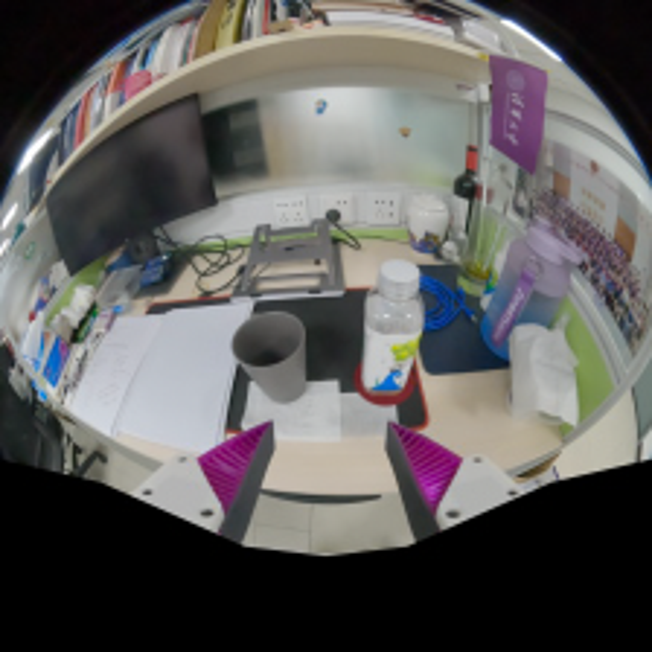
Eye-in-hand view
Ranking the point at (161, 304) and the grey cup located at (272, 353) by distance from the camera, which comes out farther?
point at (161, 304)
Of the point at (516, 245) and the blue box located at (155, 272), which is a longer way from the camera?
blue box located at (155, 272)
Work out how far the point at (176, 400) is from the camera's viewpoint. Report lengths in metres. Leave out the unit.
0.329
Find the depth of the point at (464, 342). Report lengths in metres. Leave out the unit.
0.374
